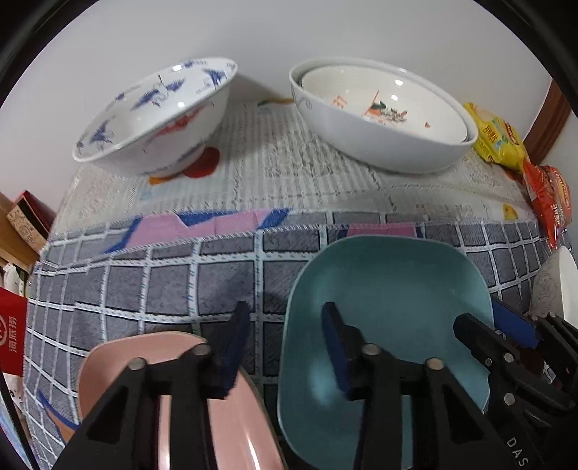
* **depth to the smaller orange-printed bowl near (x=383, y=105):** 22 cm.
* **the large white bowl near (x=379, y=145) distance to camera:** 13 cm.
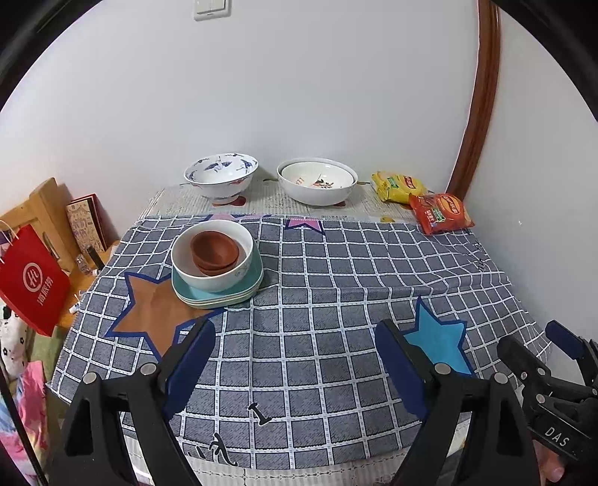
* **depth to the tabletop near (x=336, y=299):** 33 cm.
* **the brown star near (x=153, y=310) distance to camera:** 30 cm.
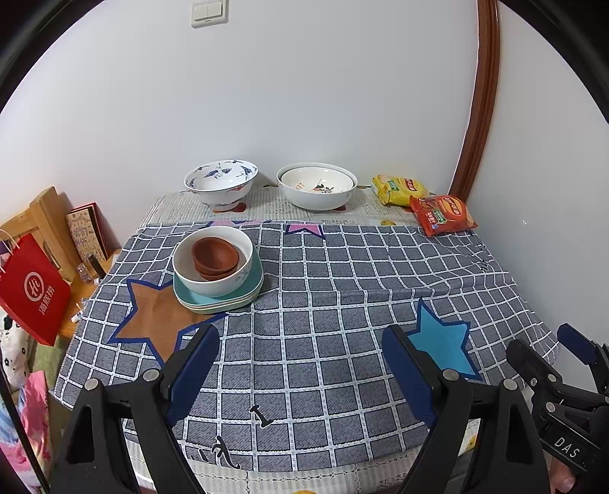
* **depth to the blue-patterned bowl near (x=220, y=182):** 58 cm.
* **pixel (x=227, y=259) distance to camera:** 35 cm.
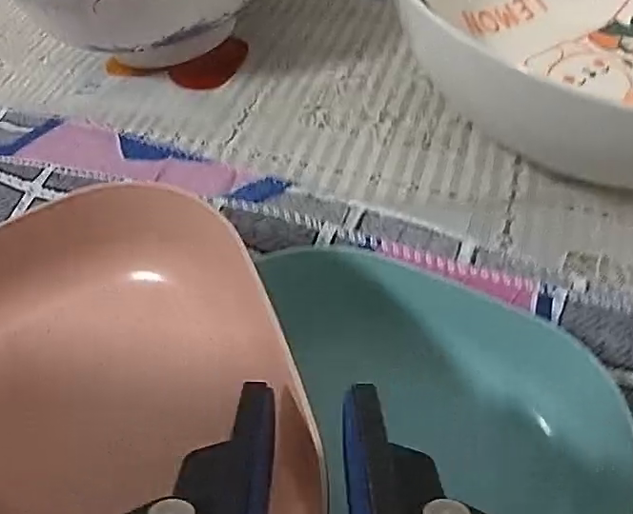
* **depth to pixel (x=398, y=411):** 17 cm.
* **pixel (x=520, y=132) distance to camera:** 20 cm.
